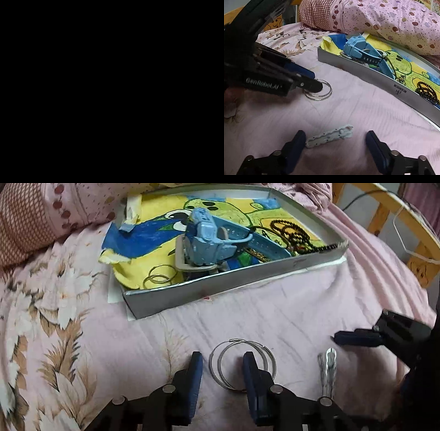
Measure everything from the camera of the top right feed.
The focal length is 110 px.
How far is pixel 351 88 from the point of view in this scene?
0.552 ft

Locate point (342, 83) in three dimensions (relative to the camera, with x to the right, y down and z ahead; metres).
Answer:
(0.018, -0.006, 0.176)

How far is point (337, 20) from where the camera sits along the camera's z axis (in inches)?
13.79

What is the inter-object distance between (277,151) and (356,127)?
0.301 ft

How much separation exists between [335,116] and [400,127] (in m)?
0.09

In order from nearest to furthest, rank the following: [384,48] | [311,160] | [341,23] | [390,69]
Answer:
[311,160]
[390,69]
[384,48]
[341,23]

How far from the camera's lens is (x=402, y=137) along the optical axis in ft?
0.34

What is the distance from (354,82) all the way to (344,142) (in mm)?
107

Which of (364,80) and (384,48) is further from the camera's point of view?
(384,48)

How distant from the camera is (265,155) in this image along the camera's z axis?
3.17 inches

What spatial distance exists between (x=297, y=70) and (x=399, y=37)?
1.050 ft

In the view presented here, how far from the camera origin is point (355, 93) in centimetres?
16.0

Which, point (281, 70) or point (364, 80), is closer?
point (281, 70)

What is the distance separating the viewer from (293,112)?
0.418ft

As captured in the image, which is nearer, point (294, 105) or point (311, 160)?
point (311, 160)

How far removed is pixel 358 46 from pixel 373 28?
0.20 meters

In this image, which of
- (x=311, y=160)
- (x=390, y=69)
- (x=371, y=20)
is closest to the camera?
(x=311, y=160)

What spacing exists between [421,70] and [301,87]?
14.26 inches

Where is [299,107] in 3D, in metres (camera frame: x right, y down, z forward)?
(-0.043, 0.026, 0.134)

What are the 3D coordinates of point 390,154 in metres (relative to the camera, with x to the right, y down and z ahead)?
(0.047, 0.051, 0.062)

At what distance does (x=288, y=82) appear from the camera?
0.10m

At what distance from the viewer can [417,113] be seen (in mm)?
135

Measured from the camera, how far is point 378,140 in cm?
8.4
